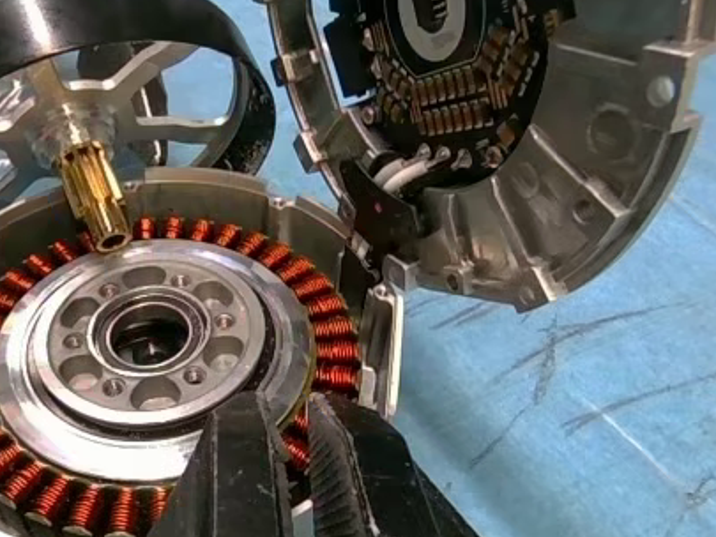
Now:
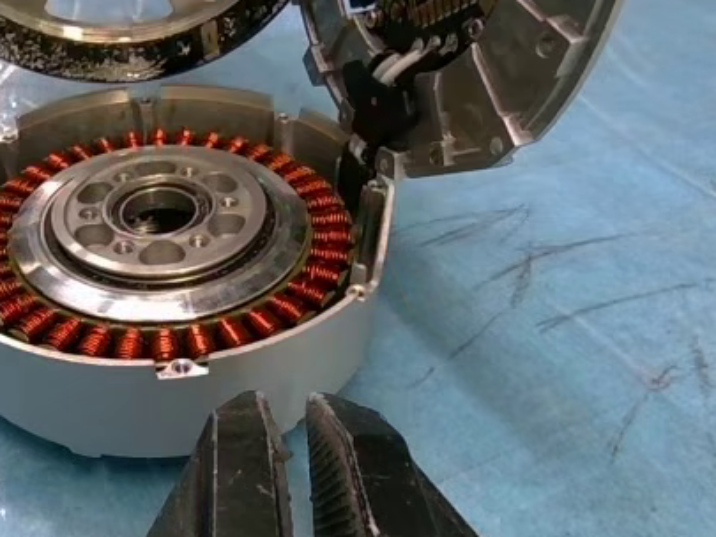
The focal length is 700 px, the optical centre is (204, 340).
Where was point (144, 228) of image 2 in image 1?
[134, 353]
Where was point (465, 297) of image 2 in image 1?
[484, 392]
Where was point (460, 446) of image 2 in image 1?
out of view
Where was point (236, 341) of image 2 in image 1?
hidden
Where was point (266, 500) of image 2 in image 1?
on the gripper
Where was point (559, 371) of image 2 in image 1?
[586, 486]
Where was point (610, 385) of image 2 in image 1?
[642, 503]
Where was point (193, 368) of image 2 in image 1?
out of view
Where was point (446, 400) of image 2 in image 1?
hidden
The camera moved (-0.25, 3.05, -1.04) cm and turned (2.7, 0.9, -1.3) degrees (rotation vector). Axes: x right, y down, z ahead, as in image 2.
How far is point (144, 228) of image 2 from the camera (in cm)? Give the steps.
In image 1: (134, 353)
Lens distortion: small
Without the rotation = (134, 353) rotated by (-2.7, -0.9, 1.3) degrees = (122, 384)
Disparity in y = 384 - 228 = 156 px
Pixels from centre = 384 - 340 = 44 px
Depth = (focal length × move down - pixels from centre × move ahead) / disparity = (700 × 3.05 - 44 × (-1.04)) / 156 = (2135 - (-45.76)) / 156 = 2180.76 / 156 = 14.0 cm
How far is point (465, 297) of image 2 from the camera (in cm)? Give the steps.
In image 1: (484, 392)
Lens distortion: small
Without the rotation = (484, 392) rotated by (-2.7, -0.9, 1.3) degrees = (471, 431)
Disparity in y = 431 - 297 = 134 px
Pixels from centre = 431 - 340 = 91 px
Depth = (focal length × move down - pixels from centre × move ahead) / disparity = (700 × 3.05 - 91 × (-1.04)) / 134 = (2135 - (-94.64)) / 134 = 2229.64 / 134 = 16.6 cm
